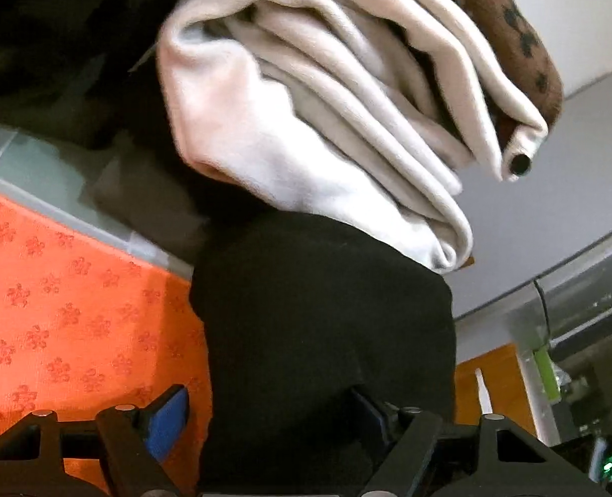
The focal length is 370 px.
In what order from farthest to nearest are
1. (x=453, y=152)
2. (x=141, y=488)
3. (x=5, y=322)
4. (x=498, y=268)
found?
(x=498, y=268) > (x=453, y=152) > (x=5, y=322) > (x=141, y=488)

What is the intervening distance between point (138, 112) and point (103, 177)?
0.04m

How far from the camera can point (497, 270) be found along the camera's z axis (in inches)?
36.50

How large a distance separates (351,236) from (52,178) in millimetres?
165

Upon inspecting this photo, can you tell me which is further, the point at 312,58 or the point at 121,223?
the point at 121,223

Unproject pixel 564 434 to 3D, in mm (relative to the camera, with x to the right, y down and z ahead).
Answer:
(992, 640, 1018)

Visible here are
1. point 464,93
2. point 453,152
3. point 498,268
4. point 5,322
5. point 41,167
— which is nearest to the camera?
point 5,322

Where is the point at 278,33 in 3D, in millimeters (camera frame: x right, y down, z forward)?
(-11, -105, 159)

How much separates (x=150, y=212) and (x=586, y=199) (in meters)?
1.07

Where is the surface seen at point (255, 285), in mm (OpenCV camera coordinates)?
(-22, 16, 159)

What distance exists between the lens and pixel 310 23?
158 mm

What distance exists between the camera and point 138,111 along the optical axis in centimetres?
16.7

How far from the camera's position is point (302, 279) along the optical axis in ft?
0.53

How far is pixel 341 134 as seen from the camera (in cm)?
19.8

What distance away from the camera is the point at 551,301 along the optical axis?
33.63 inches

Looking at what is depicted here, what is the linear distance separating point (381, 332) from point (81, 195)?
0.18m

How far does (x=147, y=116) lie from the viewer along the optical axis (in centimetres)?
16.8

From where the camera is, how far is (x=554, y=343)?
1193mm

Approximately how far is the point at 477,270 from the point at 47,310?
1022 mm

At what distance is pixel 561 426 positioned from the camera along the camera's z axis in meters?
1.04

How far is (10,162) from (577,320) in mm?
1479

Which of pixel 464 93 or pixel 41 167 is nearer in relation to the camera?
pixel 41 167
